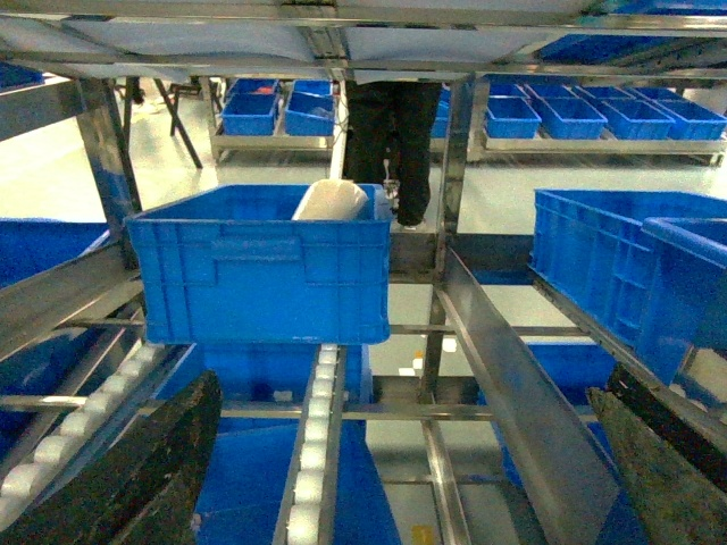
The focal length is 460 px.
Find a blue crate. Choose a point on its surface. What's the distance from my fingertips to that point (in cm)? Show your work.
Where the fingertips would meet: at (413, 387), depth ≈ 10.0 cm
Blue crate: at (235, 273), depth ≈ 55.2 cm
Forward = object depth - fingertip depth = 55.2 - 10.0 = 45.2 cm
Right of the fingertips ≈ -17.4 cm
Down from the fingertips ≈ -3.5 cm
Distance = √(forward² + right² + down²) = √(45.2² + (-17.4)² + (-3.5)²) = 48.6 cm
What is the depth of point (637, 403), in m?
0.091
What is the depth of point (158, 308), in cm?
56.7
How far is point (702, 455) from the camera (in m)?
0.075
